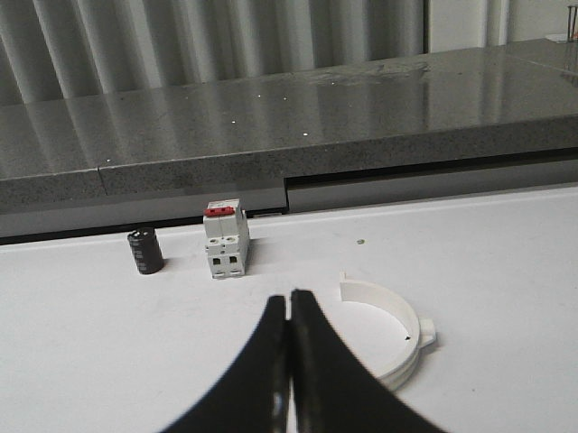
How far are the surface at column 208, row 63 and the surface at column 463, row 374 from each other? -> The surface at column 208, row 63 and the surface at column 463, row 374 sit about 36.9 inches from each other.
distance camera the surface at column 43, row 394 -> By my estimate, the surface at column 43, row 394 is 14.3 inches from the camera.
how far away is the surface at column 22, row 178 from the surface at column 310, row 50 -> Going straight from the surface at column 310, row 50 to the surface at column 22, row 178 covers 27.6 inches.
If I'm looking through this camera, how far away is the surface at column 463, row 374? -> From where the picture was taken, the surface at column 463, row 374 is about 12.9 inches away.
